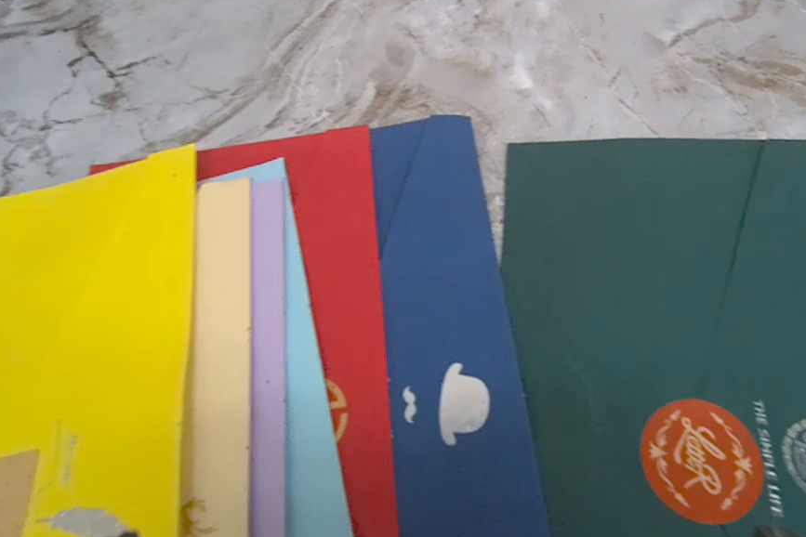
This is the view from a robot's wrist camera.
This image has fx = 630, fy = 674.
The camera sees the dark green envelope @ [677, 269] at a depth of 20.2 cm.
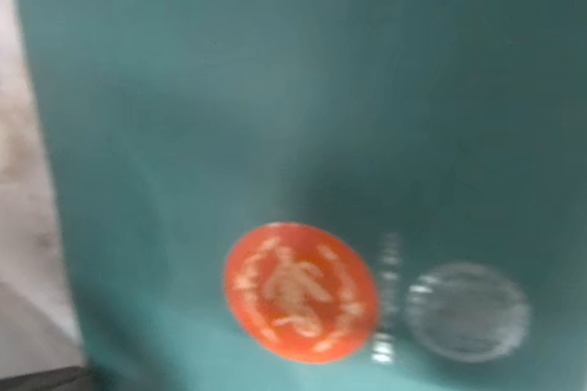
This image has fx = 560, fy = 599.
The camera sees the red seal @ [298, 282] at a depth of 11.0 cm.
